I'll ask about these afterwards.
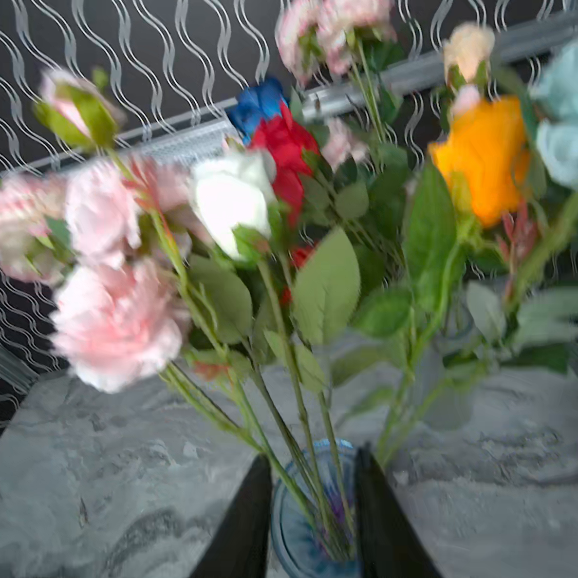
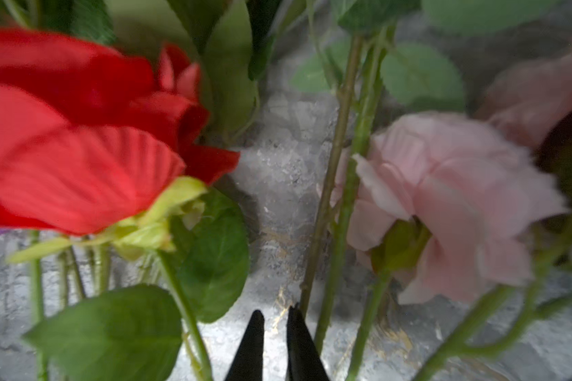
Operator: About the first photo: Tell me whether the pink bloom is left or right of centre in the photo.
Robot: left
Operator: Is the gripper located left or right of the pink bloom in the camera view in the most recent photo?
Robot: left
